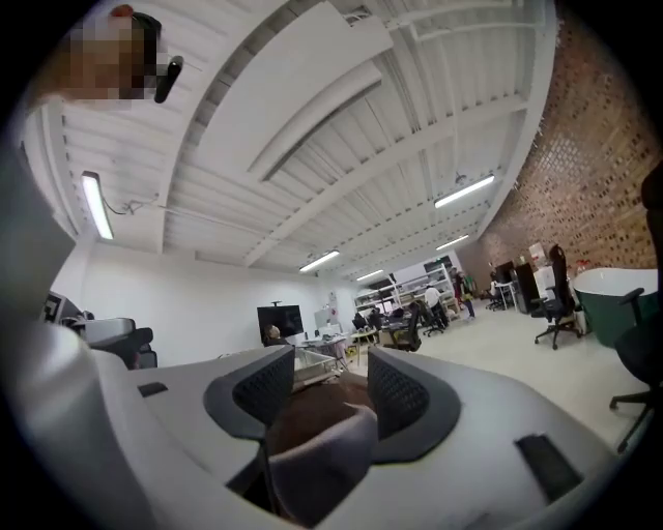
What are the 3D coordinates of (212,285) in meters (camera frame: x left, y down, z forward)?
(2.454, 0.374, 2.709)

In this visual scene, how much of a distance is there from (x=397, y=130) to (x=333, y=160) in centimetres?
84.5

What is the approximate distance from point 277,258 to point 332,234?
5.031 feet

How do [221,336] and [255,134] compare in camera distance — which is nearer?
[255,134]

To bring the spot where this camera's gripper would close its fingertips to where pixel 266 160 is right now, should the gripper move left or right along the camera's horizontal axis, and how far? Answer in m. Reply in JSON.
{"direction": "left", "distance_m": 0.596}

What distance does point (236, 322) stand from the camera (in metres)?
2.864

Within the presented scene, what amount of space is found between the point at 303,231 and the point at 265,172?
5.715ft

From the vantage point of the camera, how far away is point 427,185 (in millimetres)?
2393

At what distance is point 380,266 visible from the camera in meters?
5.246

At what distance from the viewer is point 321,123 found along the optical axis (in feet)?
3.248

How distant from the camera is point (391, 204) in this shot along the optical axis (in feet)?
9.119

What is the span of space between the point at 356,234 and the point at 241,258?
277.7 cm

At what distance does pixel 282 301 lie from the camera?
401.3cm

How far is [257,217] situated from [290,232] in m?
0.594

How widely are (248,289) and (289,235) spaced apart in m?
1.629

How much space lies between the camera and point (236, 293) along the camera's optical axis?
3086 mm

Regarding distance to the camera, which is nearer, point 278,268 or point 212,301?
point 212,301

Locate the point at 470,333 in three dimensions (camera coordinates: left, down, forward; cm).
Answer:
(-317.8, 155.0, 273.7)

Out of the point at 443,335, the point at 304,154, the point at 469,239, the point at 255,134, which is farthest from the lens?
the point at 469,239

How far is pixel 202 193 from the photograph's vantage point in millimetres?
1516

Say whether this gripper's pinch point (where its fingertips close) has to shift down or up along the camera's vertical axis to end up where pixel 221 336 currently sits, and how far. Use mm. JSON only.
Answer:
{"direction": "down", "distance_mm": 1310}

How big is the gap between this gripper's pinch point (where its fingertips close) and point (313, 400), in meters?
0.359

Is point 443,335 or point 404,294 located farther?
point 404,294

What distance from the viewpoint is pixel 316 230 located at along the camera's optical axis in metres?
3.073

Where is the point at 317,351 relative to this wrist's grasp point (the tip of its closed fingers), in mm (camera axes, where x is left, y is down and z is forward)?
(389, 2084, 3533)

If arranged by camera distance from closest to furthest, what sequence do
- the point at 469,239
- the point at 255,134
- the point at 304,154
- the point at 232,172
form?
the point at 255,134
the point at 232,172
the point at 304,154
the point at 469,239

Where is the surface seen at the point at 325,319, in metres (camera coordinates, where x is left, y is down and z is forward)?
(0.219, 1.555, 4.467)
